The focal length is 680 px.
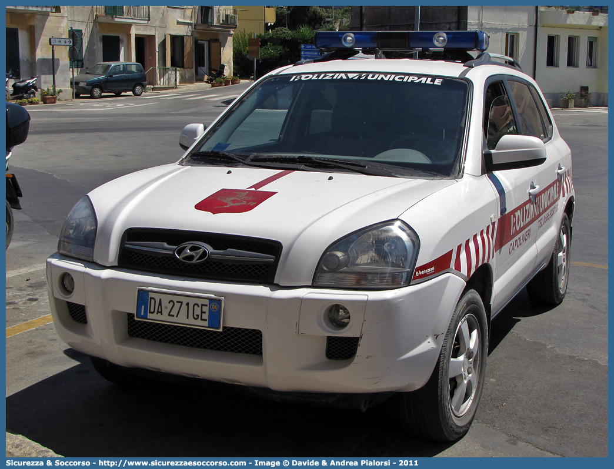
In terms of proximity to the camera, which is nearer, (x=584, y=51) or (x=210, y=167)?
(x=210, y=167)

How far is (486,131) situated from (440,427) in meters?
1.64

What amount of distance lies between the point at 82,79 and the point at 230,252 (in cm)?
3377

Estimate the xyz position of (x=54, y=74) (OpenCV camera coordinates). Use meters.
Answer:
(-12.48, -7.89, 33.72)

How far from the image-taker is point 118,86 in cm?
3475

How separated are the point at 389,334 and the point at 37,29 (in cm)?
3565

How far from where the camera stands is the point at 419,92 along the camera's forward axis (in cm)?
380

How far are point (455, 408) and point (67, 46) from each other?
3475 cm

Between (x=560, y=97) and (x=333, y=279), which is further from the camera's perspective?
(x=560, y=97)

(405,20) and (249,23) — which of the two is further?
(249,23)

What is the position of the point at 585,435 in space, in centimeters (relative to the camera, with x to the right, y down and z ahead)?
(131, 95, 322)

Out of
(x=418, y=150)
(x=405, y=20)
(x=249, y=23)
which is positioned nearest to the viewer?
(x=418, y=150)

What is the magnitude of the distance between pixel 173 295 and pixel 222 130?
64.8 inches

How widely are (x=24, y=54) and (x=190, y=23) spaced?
1384cm

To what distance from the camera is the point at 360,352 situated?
2.60 metres

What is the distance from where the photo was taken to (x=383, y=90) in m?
3.86

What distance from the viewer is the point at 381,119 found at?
3762mm

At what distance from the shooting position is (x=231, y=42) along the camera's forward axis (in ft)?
160

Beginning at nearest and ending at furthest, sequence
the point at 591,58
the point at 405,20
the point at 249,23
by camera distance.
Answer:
the point at 405,20
the point at 591,58
the point at 249,23

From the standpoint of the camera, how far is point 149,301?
2.76 metres

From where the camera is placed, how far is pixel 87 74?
3428 centimetres

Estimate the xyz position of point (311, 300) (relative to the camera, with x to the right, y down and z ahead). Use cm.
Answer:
(2, 25, 256)

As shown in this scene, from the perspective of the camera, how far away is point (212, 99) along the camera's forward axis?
110ft
